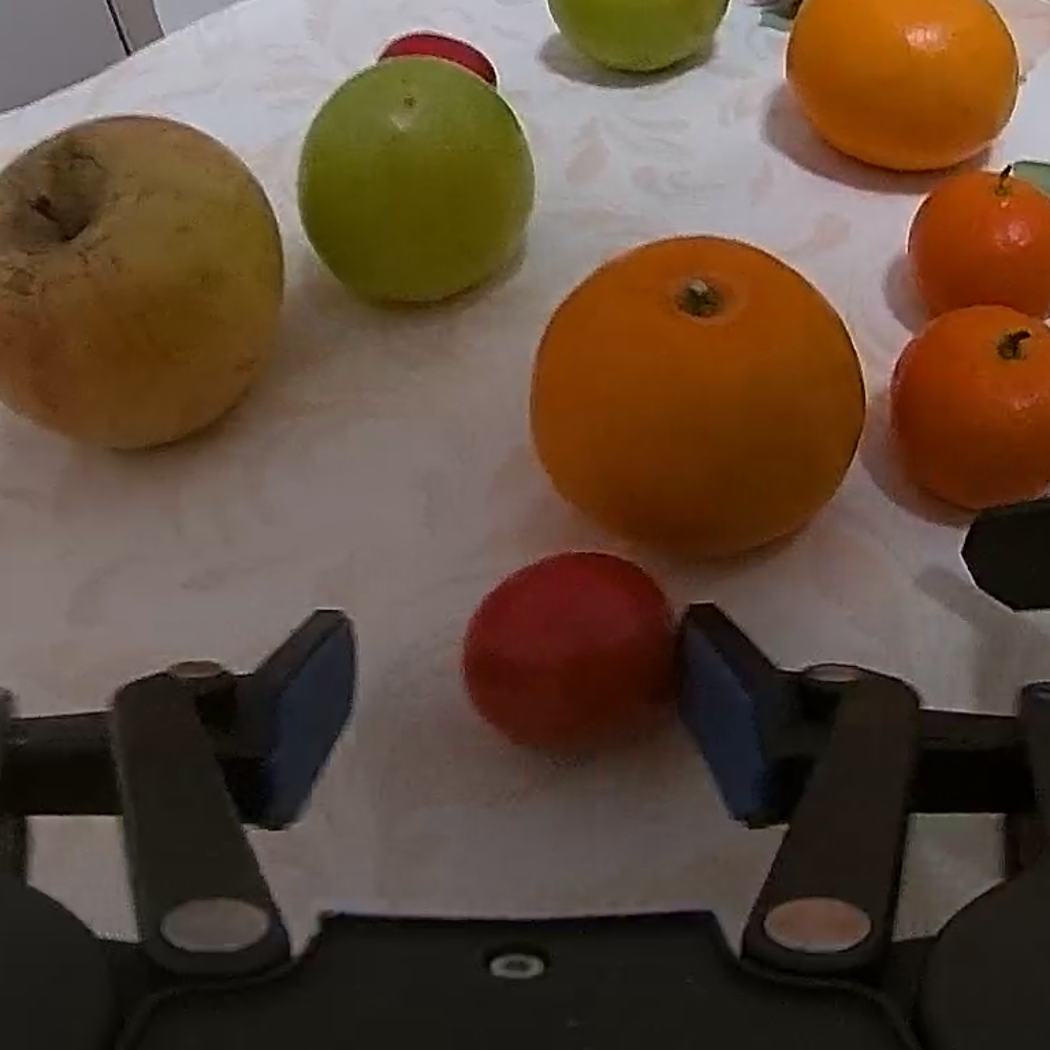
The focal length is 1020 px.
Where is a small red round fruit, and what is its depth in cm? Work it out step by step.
Pixel: (572, 654)
Edges: (468, 690), (673, 615)
Span in the image = sqrt((673 - 468)^2 + (690 - 615)^2) = 218 px
Physical span ≈ 3.3 cm
Distance from the camera = focal length * physical span / span in the image = 1020 * 3.3 / 218 = 15.4 cm
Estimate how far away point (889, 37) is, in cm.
21.8
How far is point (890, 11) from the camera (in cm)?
21.9
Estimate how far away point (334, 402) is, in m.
0.216
